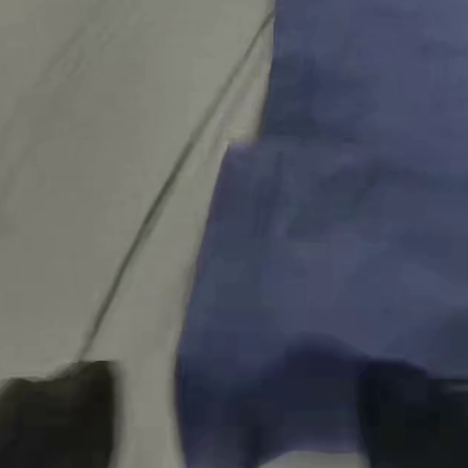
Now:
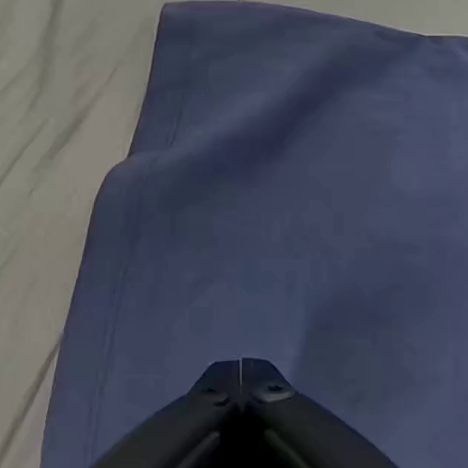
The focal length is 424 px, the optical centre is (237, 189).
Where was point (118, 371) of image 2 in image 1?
[320, 32]
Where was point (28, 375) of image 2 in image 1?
[247, 39]
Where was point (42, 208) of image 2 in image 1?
out of view
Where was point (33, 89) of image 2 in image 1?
out of view
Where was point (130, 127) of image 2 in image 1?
out of view
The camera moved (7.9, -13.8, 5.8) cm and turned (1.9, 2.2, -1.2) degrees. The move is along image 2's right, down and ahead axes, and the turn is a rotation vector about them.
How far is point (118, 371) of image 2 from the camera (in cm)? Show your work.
Same point in image 1: (320, 32)
Lens distortion: too large to triangulate
Depth ~ 14.4 cm
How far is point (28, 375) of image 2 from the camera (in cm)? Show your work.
Same point in image 1: (247, 39)
Lens distortion: too large to triangulate
Depth ~ 14.1 cm
